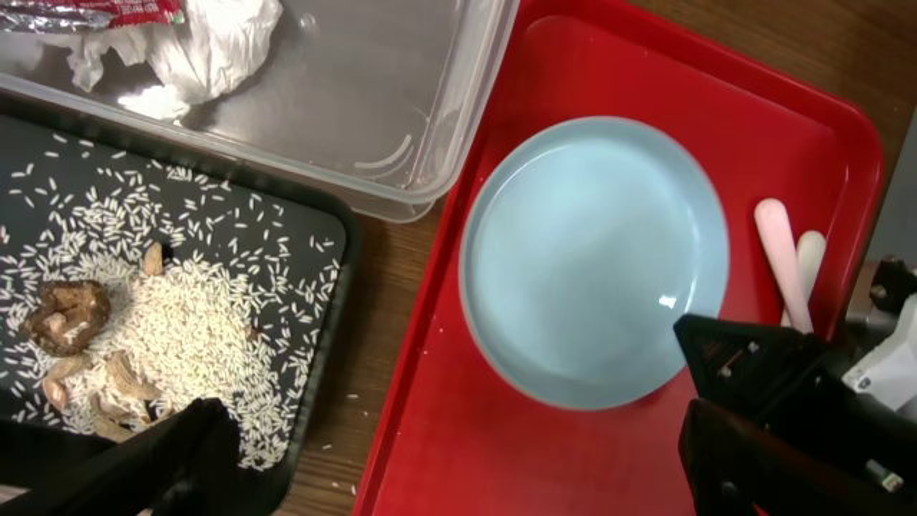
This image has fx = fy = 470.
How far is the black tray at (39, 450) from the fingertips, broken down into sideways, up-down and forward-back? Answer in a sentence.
In the end effector's own frame, reaching the black tray takes a move of 23.3 centimetres left, 13.5 centimetres down and 11.1 centimetres forward.
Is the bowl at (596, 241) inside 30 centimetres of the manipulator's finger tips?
Yes
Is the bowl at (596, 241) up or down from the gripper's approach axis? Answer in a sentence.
In the tool frame, the vertical direction toward the bowl at (596, 241) is down.
